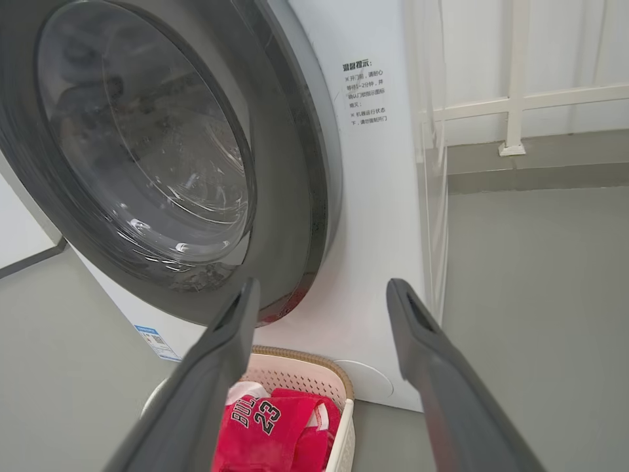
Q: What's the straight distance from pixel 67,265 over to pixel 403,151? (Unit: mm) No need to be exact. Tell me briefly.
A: I get 1761 mm.
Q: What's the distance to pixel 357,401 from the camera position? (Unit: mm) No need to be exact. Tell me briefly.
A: Looks like 555 mm.
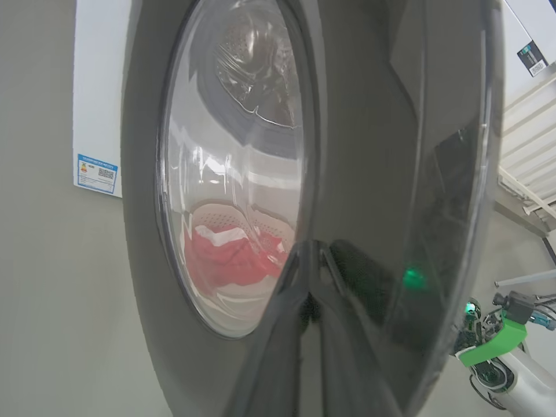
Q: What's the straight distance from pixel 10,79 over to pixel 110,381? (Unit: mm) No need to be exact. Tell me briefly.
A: I get 696 mm.
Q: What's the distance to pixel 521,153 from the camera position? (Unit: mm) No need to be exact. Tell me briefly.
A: Looks like 1597 mm.
